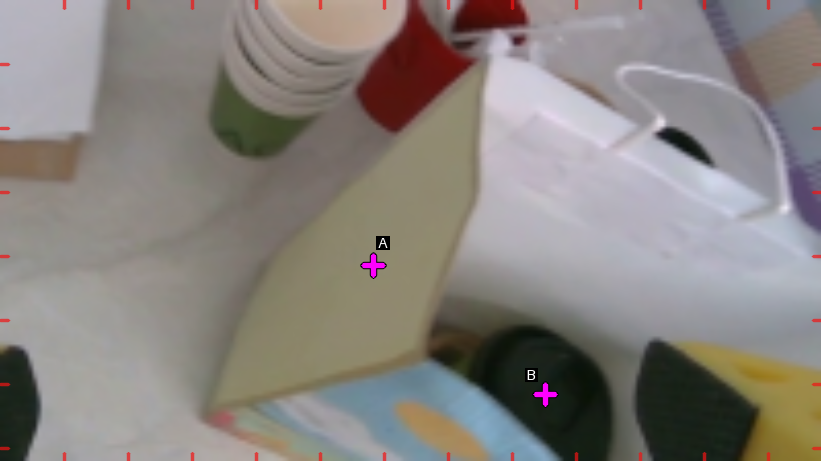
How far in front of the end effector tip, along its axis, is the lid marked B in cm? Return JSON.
{"value_cm": 17}

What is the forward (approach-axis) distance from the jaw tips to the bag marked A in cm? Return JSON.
{"value_cm": 11}

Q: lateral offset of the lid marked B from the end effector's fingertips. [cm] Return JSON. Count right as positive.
{"right_cm": 11}

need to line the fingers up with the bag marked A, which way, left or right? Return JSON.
{"value": "right"}

